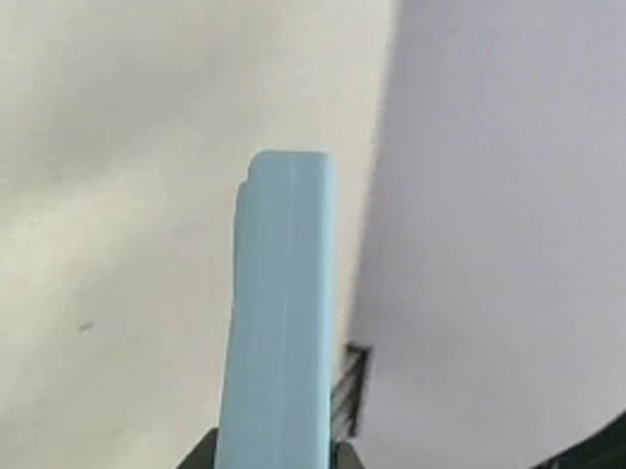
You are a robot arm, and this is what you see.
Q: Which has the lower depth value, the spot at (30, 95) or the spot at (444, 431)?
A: spot at (30, 95)
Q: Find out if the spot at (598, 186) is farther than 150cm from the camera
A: No
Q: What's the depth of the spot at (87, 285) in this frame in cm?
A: 34.5
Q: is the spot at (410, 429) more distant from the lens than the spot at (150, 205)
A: Yes
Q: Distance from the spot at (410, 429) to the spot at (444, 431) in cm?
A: 3.1
